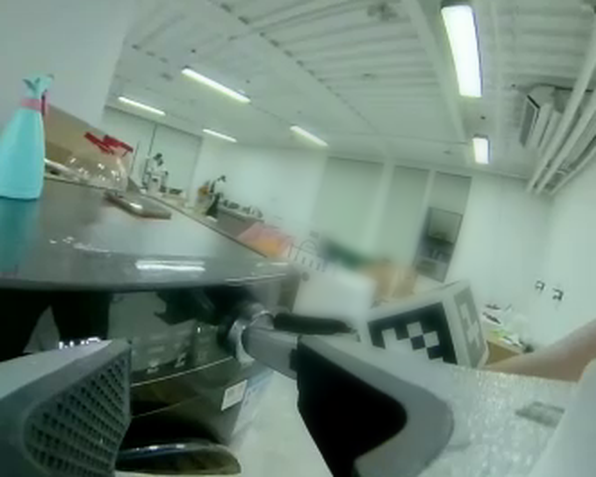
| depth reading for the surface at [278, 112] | 4.93 m. |
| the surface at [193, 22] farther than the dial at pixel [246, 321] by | 2.05 m. |
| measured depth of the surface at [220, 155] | 6.01 m. |
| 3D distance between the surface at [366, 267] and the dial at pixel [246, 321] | 5.00 m. |
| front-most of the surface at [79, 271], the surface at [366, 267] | The surface at [79, 271]. |
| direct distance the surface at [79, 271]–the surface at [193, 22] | 3.45 m. |
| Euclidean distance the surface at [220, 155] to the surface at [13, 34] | 5.51 m. |
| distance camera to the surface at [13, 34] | 0.61 m. |
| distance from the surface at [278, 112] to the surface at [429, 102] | 2.79 m. |
